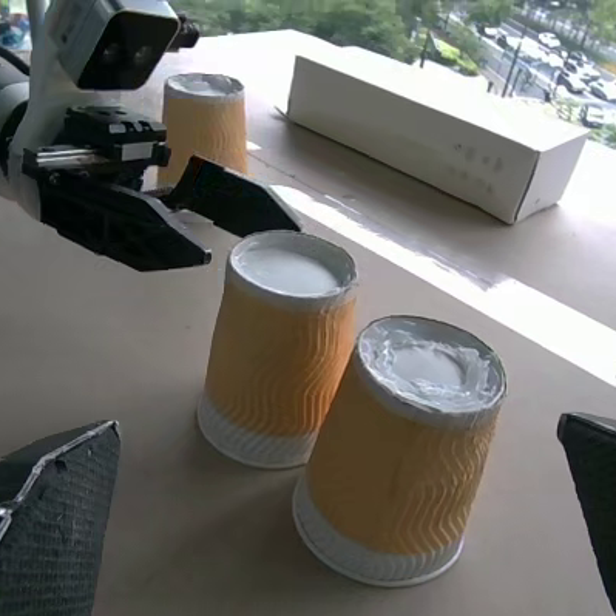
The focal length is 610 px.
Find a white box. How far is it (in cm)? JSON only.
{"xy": [440, 136], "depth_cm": 51.3}
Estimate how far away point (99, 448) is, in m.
0.09
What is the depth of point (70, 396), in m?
0.29
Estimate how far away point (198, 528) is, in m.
0.25
